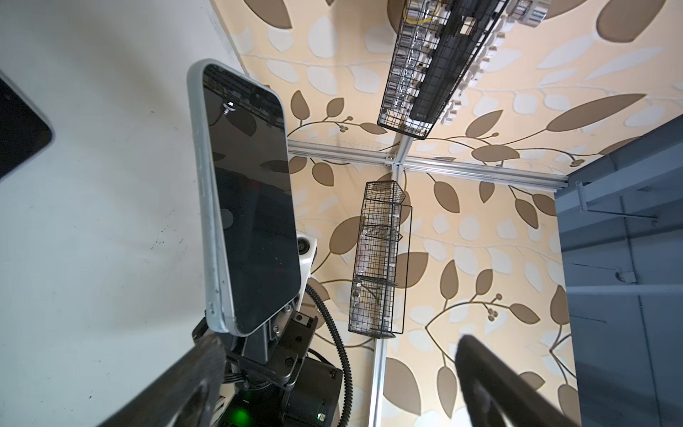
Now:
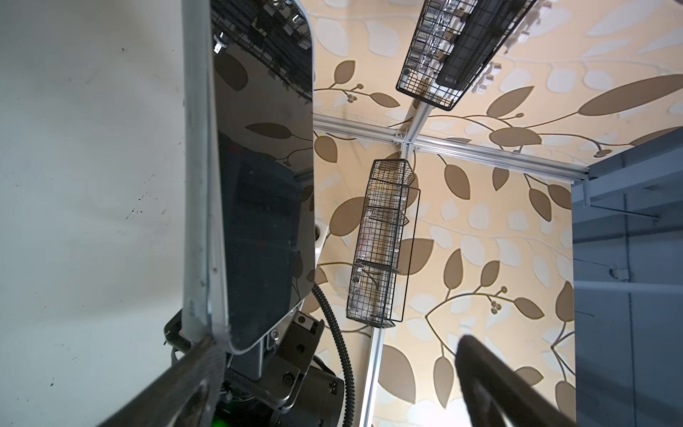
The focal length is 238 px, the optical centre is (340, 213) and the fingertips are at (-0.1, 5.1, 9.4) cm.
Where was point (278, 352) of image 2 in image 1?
[280, 343]
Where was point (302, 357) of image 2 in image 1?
[300, 346]
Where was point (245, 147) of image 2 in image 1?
[260, 182]
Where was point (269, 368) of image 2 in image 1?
[273, 355]
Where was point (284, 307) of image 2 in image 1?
[277, 303]
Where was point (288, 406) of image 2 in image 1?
[291, 383]
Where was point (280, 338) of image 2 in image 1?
[280, 332]
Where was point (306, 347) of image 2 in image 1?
[303, 338]
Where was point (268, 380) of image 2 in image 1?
[273, 363]
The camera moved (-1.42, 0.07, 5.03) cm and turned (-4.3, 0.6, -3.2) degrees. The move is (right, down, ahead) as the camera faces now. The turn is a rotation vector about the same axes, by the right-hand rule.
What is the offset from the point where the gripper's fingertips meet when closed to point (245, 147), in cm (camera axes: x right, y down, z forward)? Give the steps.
Match in image 1: (260, 182)
Lens distortion: small, but non-square pixels can throw off triangulation
Depth ≈ 10.0 cm
Right of the camera ≈ -4.0 cm
Down from the camera ≈ -2.6 cm
Offset = (right, down, depth) − fingertips = (-4.0, -2.6, 10.0) − (-0.1, 5.1, 9.4) = (-3.9, -7.7, 0.6) cm
Between the fingers? no
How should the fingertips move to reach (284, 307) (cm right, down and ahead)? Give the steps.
Match in image 1: (277, 303)
Lens distortion: small, but non-square pixels can throw off triangulation
Depth ≈ 13.0 cm
Right of the camera ≈ -3.1 cm
Down from the camera ≈ 4.8 cm
Offset = (right, down, depth) − fingertips = (-3.1, 4.8, 13.0) − (-0.1, 5.1, 9.4) = (-3.0, -0.3, 3.6) cm
Between the fingers? no
